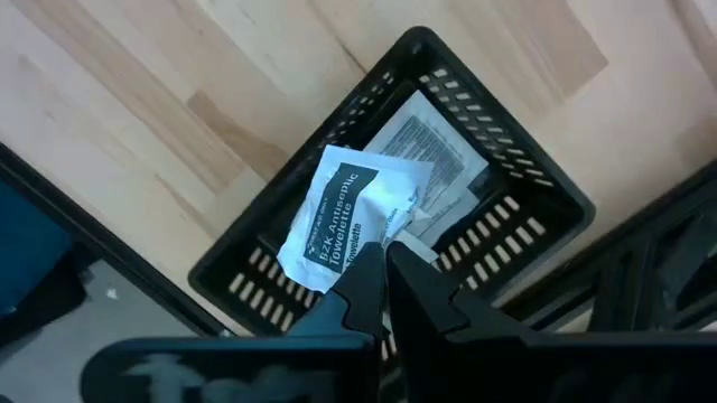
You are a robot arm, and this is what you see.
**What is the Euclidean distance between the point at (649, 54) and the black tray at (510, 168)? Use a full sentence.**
The point at (649, 54) and the black tray at (510, 168) sit about 8.5 centimeters from each other.

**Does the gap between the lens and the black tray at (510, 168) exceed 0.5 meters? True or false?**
False.

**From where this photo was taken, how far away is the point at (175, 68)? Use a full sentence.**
In this image, the depth of the point at (175, 68) is roughly 19.1 centimeters.

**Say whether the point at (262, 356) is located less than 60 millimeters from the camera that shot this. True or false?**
True.

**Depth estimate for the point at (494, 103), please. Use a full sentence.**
The distance from the camera to the point at (494, 103) is 14.2 centimeters.

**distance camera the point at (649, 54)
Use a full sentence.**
Relative to the camera, the point at (649, 54) sits at a depth of 17.8 centimeters.

